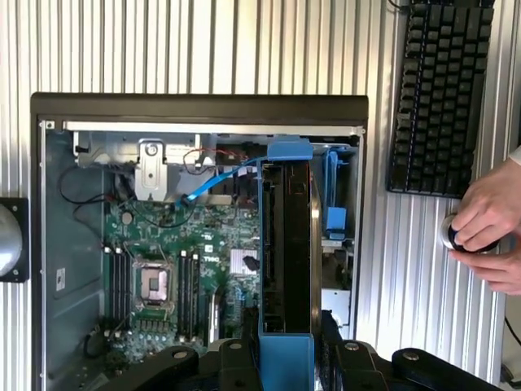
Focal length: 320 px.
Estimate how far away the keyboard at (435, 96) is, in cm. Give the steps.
Real span ≈ 12.0 cm
Endpoints: (401, 92), (481, 102)
Span in the image = √((481 − 401)² + (102 − 92)²) = 81 px
Depth = focal length × real span ÷ span in the image = 320 × 12.0 ÷ 81 = 47.4 cm
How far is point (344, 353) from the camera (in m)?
0.093
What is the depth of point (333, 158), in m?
0.407
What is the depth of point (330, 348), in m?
0.100
